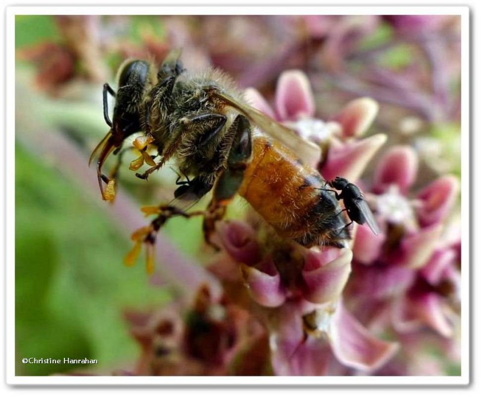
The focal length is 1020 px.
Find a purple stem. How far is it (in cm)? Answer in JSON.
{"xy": [118, 209], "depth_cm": 6.1}
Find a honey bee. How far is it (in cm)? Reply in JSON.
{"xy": [216, 154], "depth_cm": 4.4}
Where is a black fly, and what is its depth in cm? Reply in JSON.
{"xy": [354, 203], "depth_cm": 4.5}
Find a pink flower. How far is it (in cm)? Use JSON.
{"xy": [406, 253], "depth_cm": 5.2}
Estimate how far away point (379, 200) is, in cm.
5.4
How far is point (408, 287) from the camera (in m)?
0.05
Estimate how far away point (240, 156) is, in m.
0.04
